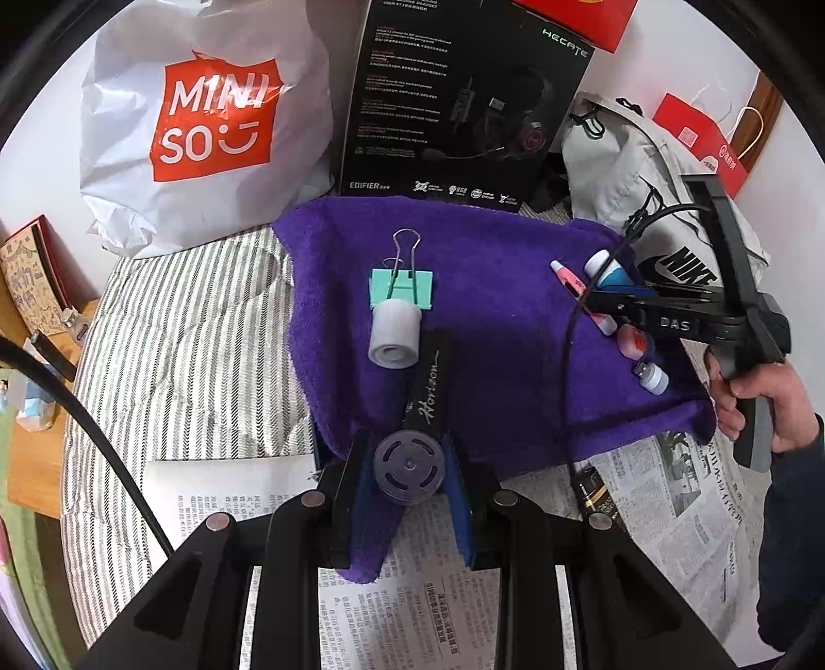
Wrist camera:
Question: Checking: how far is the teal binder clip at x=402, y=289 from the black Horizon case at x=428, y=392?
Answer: 75mm

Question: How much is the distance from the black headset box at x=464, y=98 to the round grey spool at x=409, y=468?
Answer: 289mm

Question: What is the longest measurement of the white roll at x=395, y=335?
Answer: 41mm

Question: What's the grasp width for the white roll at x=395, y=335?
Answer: 27mm

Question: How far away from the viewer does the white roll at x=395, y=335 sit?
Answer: 172mm

